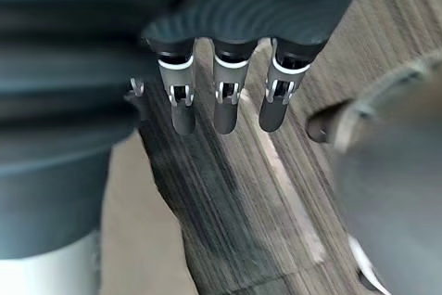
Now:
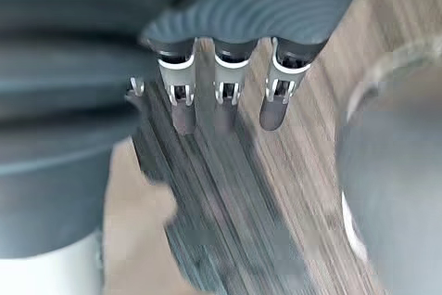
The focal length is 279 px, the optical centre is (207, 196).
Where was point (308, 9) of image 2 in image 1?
on the gripper
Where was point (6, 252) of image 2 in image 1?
on the gripper
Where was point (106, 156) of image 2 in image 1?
on the gripper
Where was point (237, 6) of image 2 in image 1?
on the gripper
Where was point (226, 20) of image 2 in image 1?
on the gripper
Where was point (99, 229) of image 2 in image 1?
on the gripper
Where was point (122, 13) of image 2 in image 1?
on the gripper
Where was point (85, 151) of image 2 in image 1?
on the gripper
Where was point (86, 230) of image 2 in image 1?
on the gripper
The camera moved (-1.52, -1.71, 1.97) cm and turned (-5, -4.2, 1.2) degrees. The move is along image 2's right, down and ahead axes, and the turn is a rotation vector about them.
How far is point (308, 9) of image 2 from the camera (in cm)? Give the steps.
Match in image 1: it moves with the camera, so can't triangulate
Depth ≈ 7.2 cm
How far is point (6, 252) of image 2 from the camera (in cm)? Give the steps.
Match in image 1: it moves with the camera, so can't triangulate
Depth ≈ 6.3 cm
